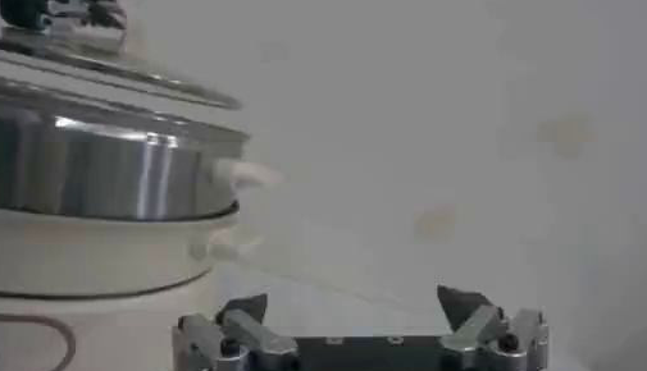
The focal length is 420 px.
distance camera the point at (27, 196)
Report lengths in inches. 10.2 in
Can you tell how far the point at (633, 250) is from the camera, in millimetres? 601 mm
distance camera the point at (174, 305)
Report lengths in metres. 0.339 m
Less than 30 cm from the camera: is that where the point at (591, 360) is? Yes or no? no
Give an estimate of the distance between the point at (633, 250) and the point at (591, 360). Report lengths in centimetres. 18.3 cm
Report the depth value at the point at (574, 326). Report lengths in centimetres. 62.3 cm
